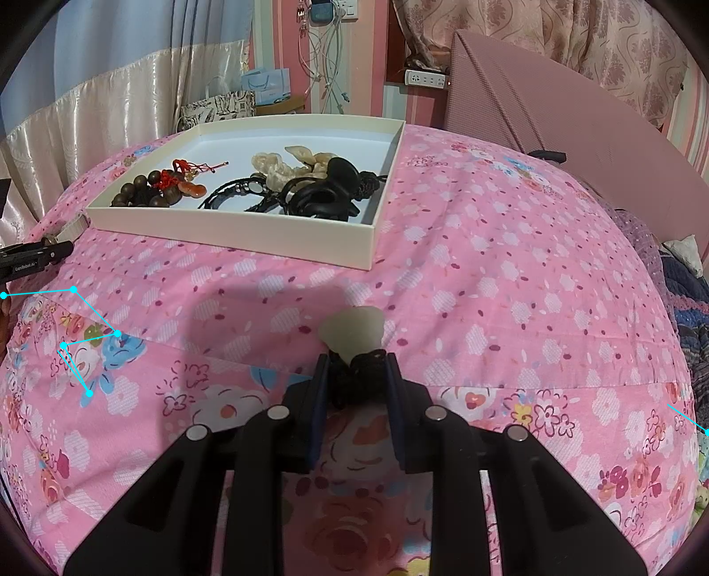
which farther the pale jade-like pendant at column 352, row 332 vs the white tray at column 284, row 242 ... The white tray
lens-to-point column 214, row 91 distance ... 27.1 in
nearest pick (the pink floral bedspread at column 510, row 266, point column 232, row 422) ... Point column 232, row 422
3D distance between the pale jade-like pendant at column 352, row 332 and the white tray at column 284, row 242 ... 2.9 in
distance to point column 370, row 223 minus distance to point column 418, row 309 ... 1.9 in
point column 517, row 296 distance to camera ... 6.0 in
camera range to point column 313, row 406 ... 3.1 in
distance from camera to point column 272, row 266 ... 6.7 in
